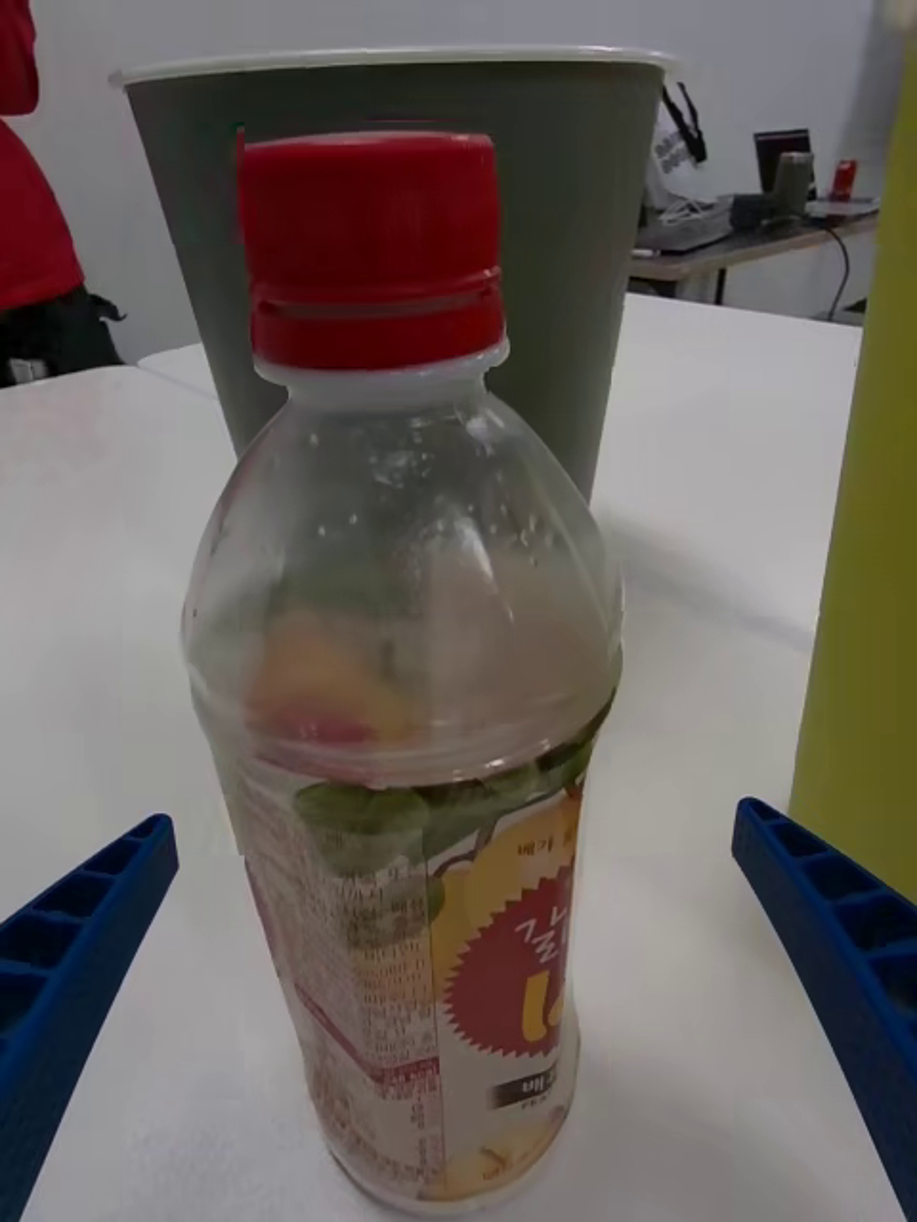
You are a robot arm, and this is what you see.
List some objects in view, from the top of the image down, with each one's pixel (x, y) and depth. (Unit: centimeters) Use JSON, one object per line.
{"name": "gray tumbler", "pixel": [570, 130], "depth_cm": 22.5}
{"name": "white bag", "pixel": [677, 161], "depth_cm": 242.6}
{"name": "red can", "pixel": [847, 170], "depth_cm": 255.1}
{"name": "plastic bottle", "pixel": [402, 613], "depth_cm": 9.3}
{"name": "yellow-green cylinder", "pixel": [854, 787], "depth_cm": 19.0}

